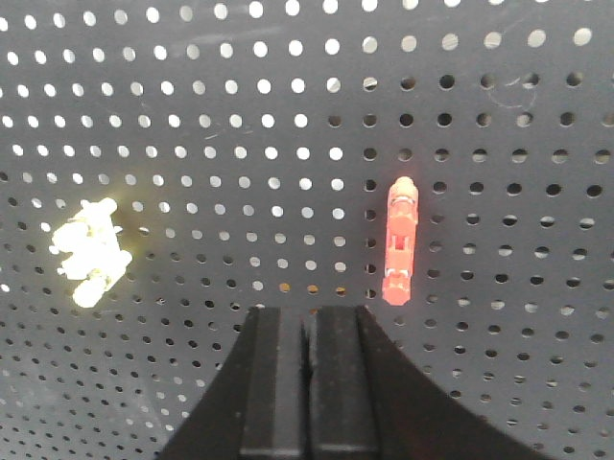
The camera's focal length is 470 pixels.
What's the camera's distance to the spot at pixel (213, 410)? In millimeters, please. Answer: The camera is 76 mm from the spot at pixel (213, 410).
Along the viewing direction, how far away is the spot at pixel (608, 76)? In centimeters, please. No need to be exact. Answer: Looks like 18 cm.
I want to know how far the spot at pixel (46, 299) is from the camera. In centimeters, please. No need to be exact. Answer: Around 32 cm.
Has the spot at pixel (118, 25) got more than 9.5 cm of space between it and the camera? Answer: Yes.
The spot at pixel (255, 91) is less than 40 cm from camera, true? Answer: Yes.
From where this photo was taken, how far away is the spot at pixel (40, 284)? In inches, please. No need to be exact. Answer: 12 in from the camera.
